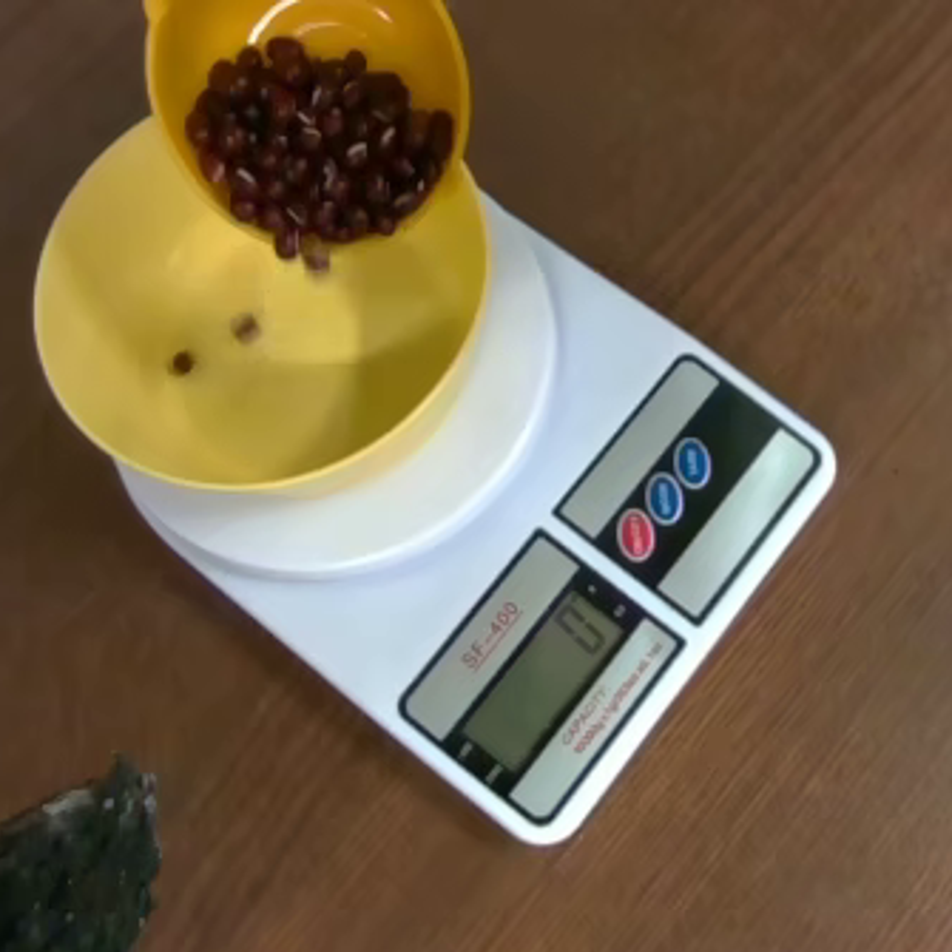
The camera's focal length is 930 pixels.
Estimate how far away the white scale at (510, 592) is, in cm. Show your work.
Real size ≈ 15.1 cm
Edge pixels: (326, 678), (635, 300)
Size in pixels = √((635 - 326)² + (678 - 300)²) = 488 px
Distance = focal length × real size / size in pixels = 930 × 15.1 / 488 = 28.8 cm
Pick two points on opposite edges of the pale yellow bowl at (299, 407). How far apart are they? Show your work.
Real size ≈ 11.3 cm
Edge pixels: (39, 282), (468, 349)
Size in pixels = √((468 - 39)² + (349 - 282)²) = 434 px
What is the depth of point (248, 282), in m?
0.284
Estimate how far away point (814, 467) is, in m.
0.289
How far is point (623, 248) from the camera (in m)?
0.331
